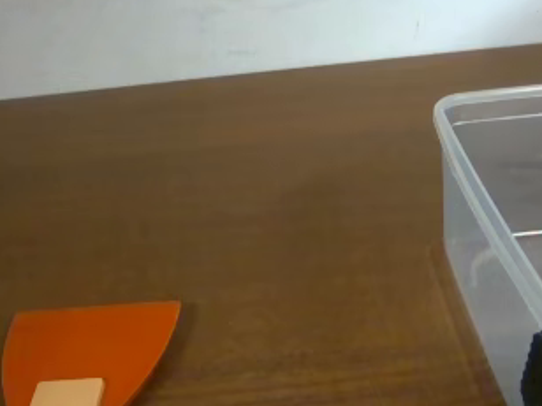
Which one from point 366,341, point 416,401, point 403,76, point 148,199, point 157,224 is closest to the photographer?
point 416,401

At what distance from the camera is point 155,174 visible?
0.47 m

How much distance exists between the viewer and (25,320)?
32.6 cm

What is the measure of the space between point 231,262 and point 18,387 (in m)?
0.14

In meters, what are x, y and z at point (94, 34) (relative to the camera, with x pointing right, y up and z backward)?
(-0.186, 0.178, -0.585)

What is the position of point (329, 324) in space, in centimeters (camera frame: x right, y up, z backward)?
(3.2, -6.6, -32.1)

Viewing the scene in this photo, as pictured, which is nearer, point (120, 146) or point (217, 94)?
point (120, 146)

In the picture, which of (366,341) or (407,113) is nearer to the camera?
(366,341)

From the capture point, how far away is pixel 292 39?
0.60 meters

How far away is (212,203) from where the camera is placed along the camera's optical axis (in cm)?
42.5

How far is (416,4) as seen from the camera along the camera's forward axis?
57.8 centimetres

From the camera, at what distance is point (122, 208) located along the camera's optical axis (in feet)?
1.42

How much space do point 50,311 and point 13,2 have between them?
380 mm

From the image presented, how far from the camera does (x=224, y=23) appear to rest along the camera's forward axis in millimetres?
584

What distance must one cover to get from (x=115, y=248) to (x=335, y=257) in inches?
5.91

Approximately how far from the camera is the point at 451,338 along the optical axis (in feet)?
1.00

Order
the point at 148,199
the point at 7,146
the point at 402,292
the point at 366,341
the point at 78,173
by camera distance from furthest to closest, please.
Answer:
the point at 7,146, the point at 78,173, the point at 148,199, the point at 402,292, the point at 366,341

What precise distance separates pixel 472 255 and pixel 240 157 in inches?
9.49

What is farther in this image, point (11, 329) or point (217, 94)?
point (217, 94)

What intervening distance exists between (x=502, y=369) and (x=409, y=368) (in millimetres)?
44

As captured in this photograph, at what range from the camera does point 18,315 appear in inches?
13.00

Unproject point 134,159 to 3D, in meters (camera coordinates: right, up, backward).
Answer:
(-0.118, 0.038, -0.490)

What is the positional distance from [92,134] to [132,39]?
12.2 cm
